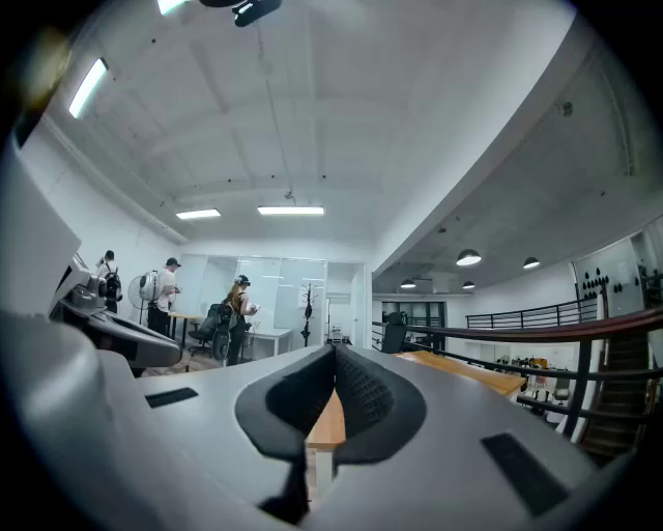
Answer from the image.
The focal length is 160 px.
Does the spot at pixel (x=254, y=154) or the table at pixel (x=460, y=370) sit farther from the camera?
That would be the spot at pixel (x=254, y=154).
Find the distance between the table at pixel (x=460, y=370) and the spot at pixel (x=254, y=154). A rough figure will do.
Best guess: 14 feet.
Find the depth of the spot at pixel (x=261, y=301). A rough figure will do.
Estimated at 12 feet.
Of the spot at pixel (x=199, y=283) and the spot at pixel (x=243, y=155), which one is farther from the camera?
the spot at pixel (x=199, y=283)
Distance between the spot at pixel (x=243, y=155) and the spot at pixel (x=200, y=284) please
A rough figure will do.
Around 12 feet.
